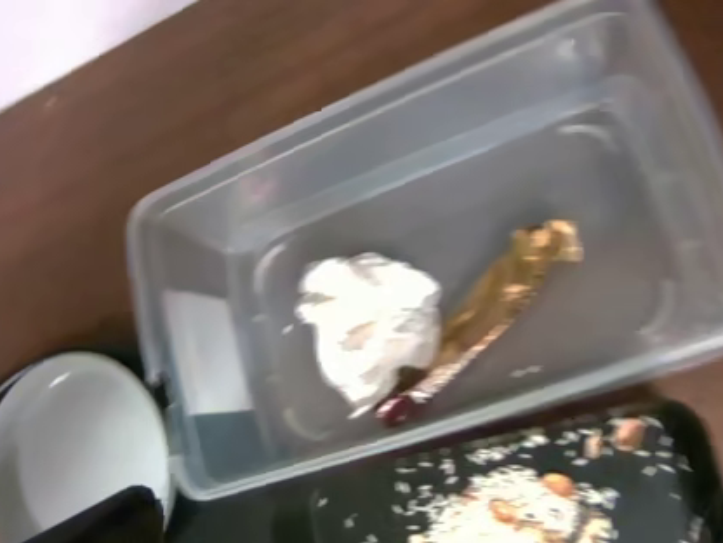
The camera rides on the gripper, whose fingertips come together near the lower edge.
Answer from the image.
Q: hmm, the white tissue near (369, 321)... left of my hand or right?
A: Left, that's it.
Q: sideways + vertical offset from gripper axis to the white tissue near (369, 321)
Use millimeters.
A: Move 38 mm to the left and 78 mm down.
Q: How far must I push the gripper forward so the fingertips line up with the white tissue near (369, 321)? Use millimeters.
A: Still 242 mm.
